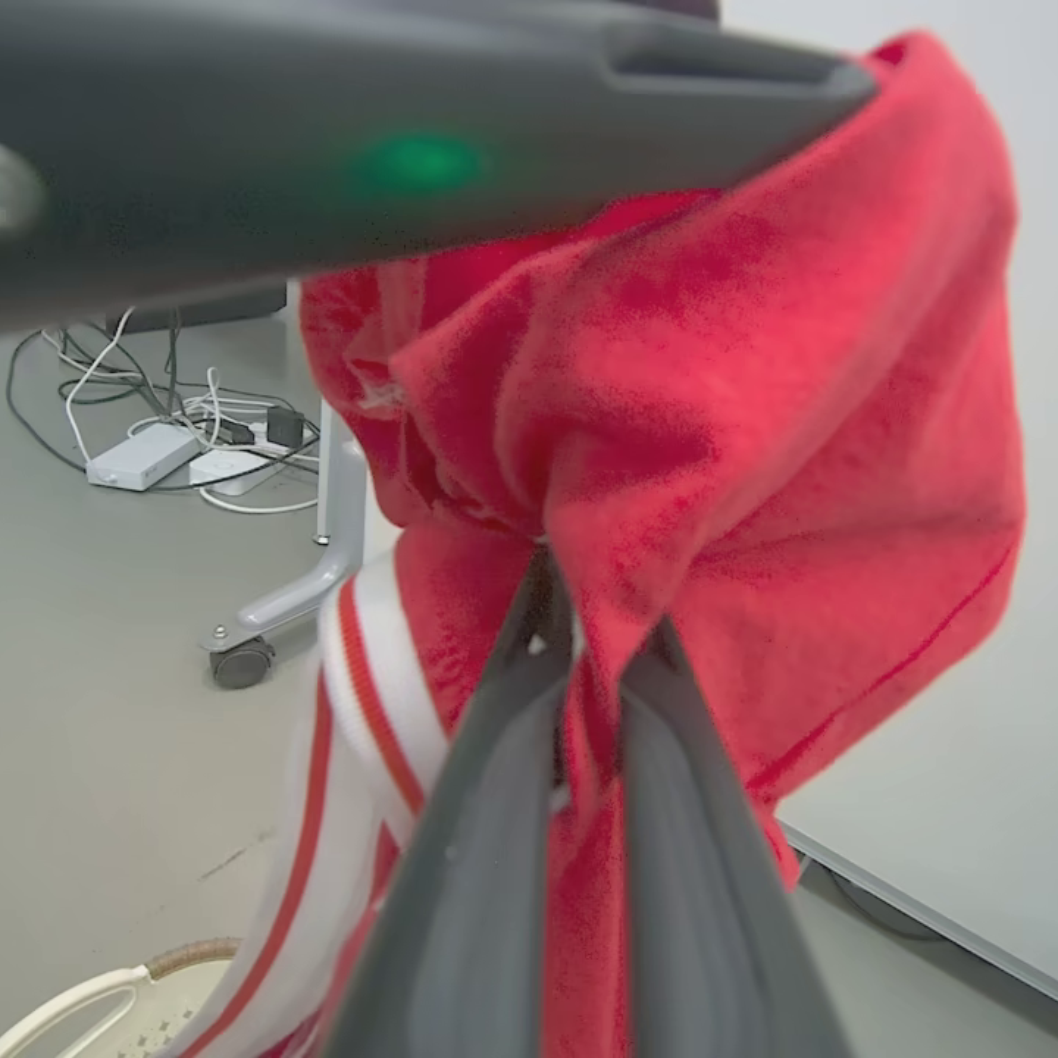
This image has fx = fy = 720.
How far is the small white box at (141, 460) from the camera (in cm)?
119.3
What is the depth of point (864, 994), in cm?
64.3
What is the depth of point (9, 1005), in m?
0.49
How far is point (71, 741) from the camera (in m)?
0.70
